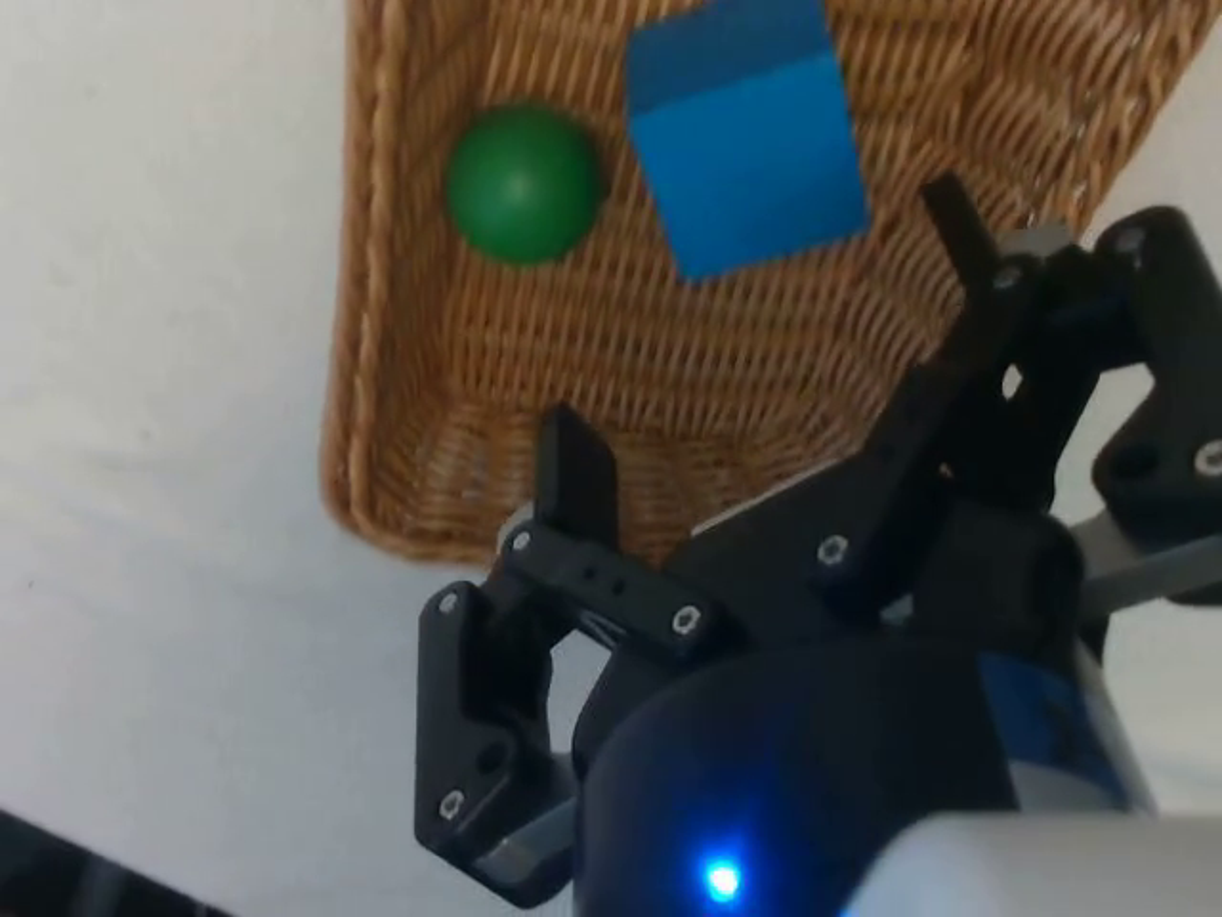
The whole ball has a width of 4 centimetres.
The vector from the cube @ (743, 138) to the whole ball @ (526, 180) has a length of 6 centimetres.
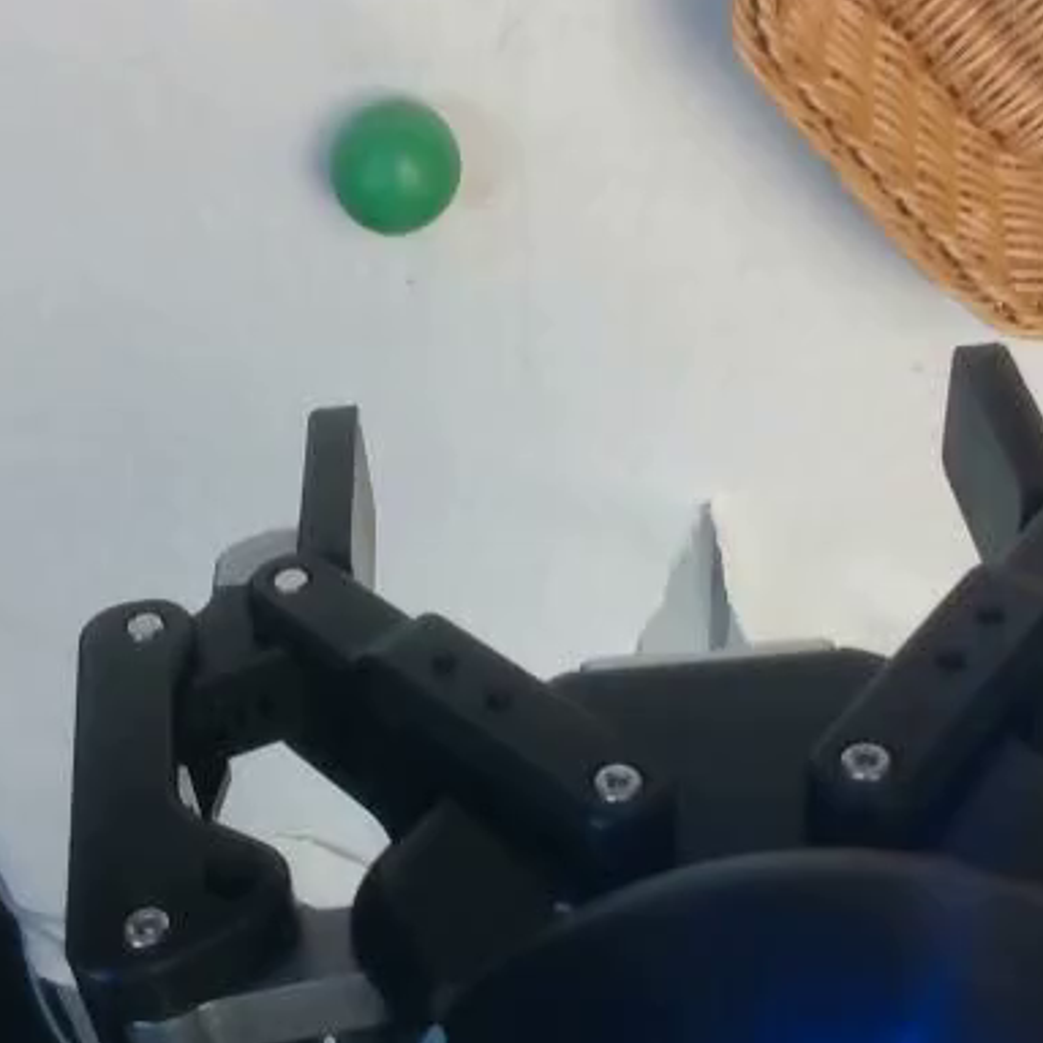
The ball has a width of 4 centimetres.
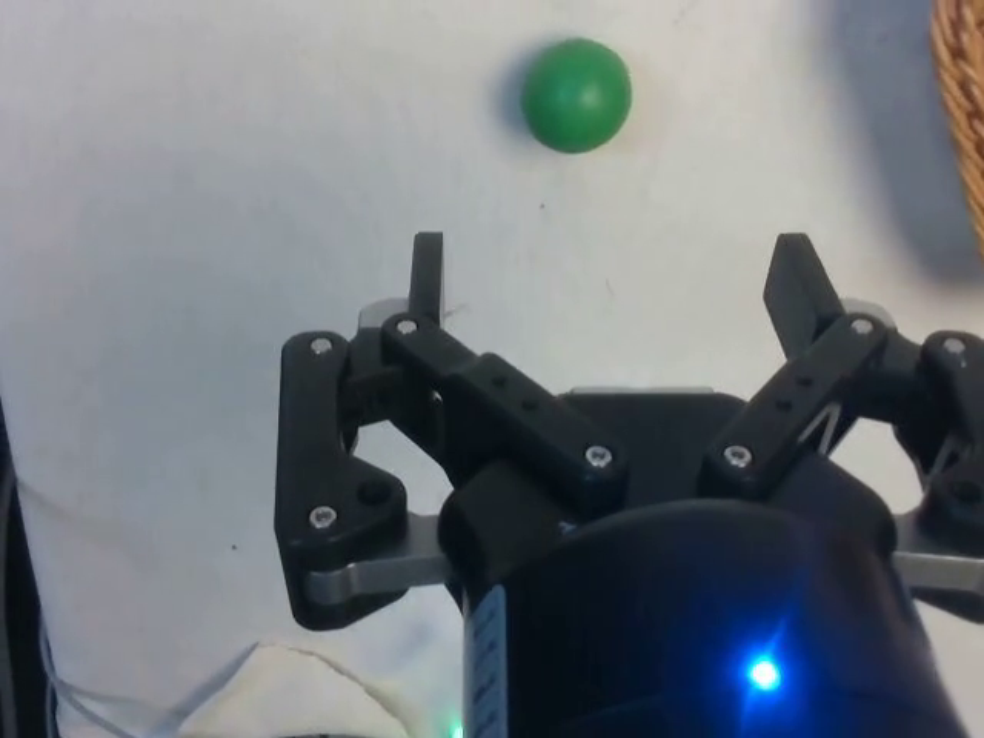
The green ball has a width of 4 centimetres.
